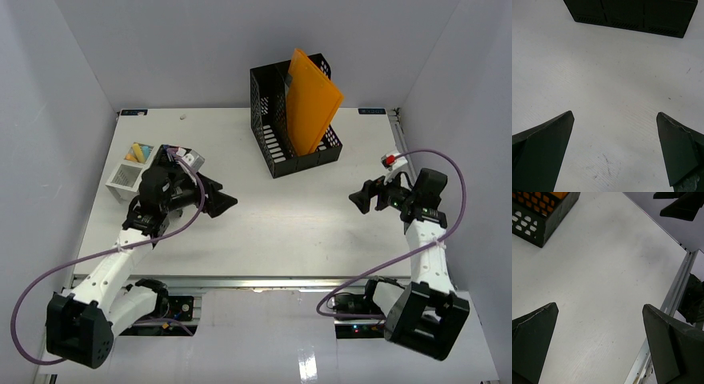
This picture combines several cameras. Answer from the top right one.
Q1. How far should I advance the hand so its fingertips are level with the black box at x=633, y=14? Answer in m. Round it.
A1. around 0.23 metres

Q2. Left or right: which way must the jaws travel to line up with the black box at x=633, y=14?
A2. right

